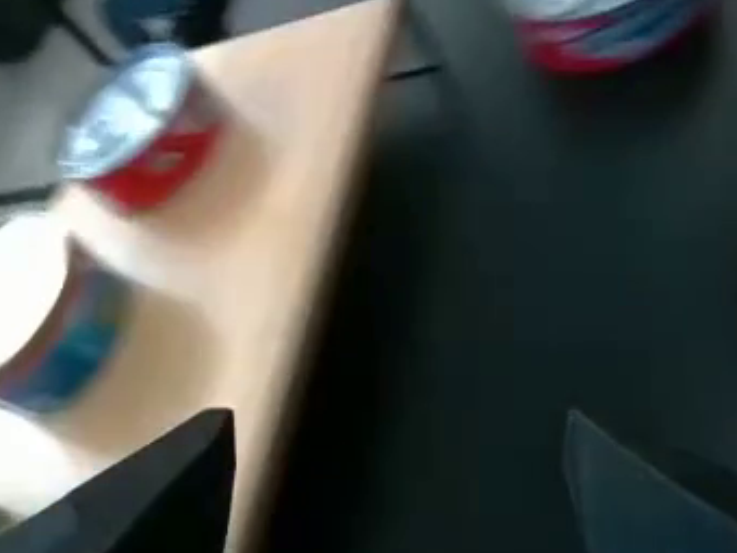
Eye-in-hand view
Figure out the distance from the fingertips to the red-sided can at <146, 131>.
About 0.263 m straight-line.

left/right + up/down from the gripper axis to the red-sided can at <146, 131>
Move 0.104 m to the left and 0.027 m up.

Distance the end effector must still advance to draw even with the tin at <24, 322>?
That'd be 0.167 m.

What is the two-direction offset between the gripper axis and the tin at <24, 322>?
To center the tin at <24, 322> on the tool axis, the gripper moves 0.140 m to the left and 0.041 m down.

